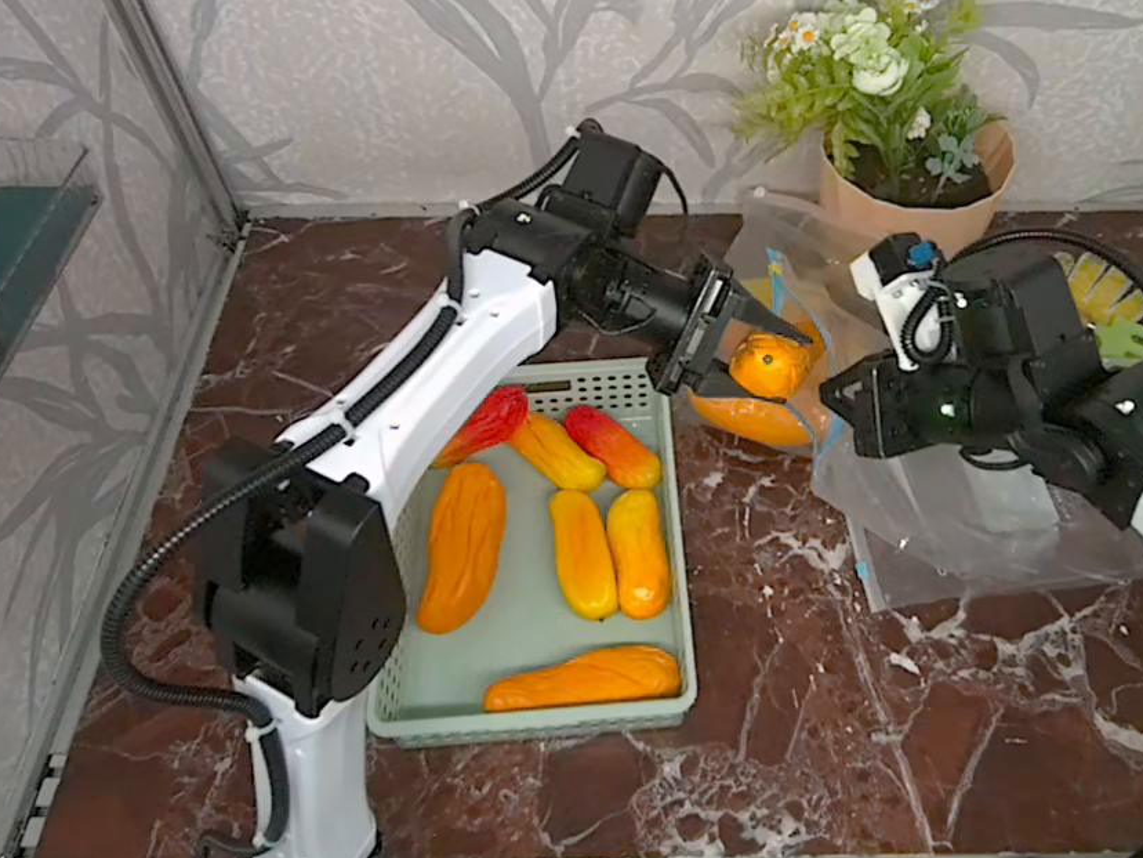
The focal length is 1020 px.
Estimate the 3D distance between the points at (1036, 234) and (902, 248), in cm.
8.7
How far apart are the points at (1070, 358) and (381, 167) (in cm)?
87.9
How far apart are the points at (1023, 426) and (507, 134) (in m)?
0.769
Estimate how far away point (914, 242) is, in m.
0.687
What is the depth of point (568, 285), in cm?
62.9
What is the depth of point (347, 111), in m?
1.161
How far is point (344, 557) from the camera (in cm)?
47.6
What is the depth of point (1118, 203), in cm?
126.9
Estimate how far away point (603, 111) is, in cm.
116.6
